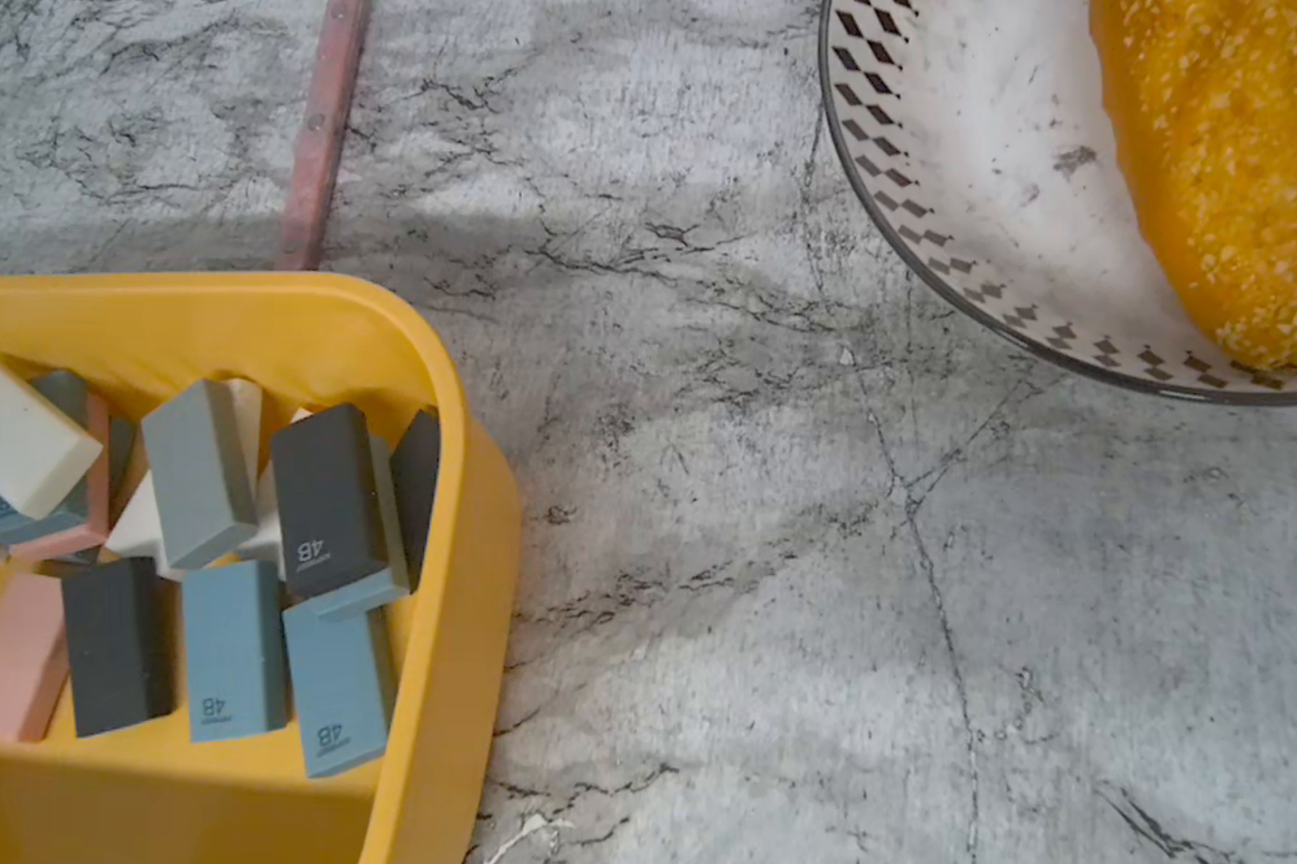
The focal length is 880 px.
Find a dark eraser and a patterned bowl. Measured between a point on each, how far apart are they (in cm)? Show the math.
Dark eraser: at (109, 597), depth ≈ 25.3 cm
Patterned bowl: at (959, 60), depth ≈ 27.0 cm
Gap across the image ≈ 29.3 cm
Depth gap = 27.0 - 25.3 = 1.7 cm
Total distance = sqrt(gap across the image^2 + depth gap^2) = sqrt(29.3^2 + 1.7^2) = 29.3 cm
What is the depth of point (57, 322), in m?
0.243
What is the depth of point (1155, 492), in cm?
22.8
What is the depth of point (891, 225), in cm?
22.1
